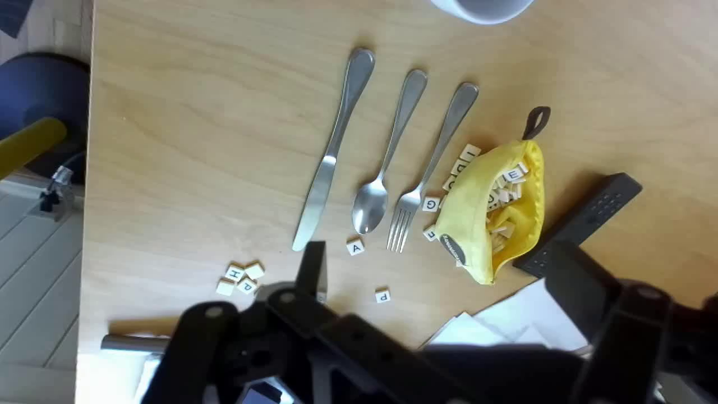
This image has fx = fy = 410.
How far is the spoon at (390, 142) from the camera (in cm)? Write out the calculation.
Physical size ≈ 19.4 cm
Opposite edges: (360, 233), (415, 69)
Size in pixels = √((415 − 360)² + (233 − 69)²) = 173 px
Depth = focal length × physical size ÷ size in pixels = 410 × 19.4 ÷ 173 = 46.0 cm
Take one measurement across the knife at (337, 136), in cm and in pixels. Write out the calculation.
Physical size ≈ 24.1 cm
Opposite edges: (304, 246), (365, 48)
Size in pixels = √((365 − 304)² + (246 − 48)²) = 207 px
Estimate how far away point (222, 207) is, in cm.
47.3
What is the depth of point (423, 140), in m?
0.462
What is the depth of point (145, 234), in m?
0.477
